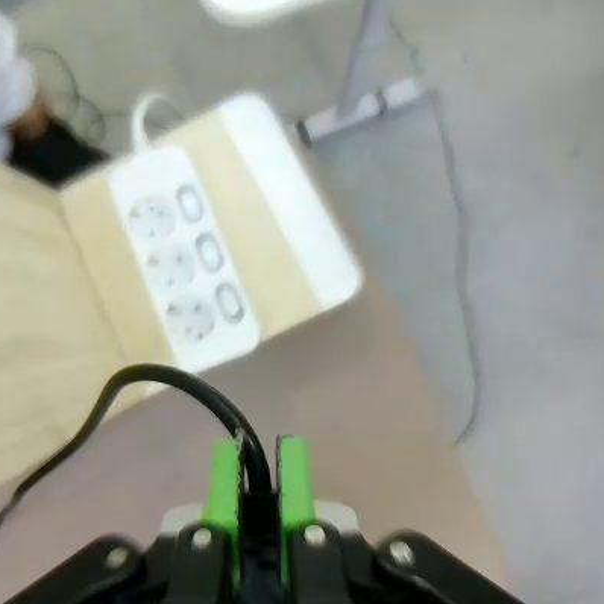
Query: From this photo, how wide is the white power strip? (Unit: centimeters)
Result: 7
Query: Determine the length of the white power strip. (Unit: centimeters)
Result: 18
